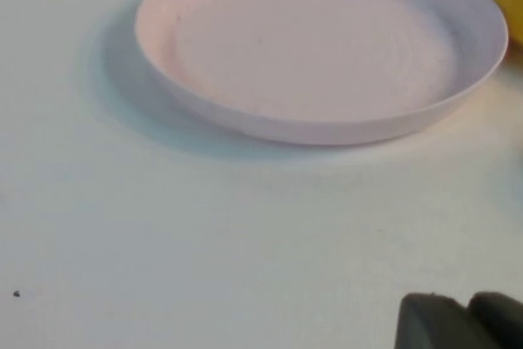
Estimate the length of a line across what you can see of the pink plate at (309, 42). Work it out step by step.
Real span ≈ 17.8 cm
Opposite edges: (139, 42), (506, 42)
Span in the image = 506 - 139 = 367 px
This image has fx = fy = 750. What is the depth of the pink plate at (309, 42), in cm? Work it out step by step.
Depth = focal length * real span / span in the image = 750 * 17.8 / 367 = 36.4 cm
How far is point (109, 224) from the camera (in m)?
0.305
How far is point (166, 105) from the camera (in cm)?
36.7
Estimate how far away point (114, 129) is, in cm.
35.5
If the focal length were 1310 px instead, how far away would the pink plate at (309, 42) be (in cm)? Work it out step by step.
Depth = focal length * real span / span in the image = 1310 * 17.8 / 367 = 63.5 cm
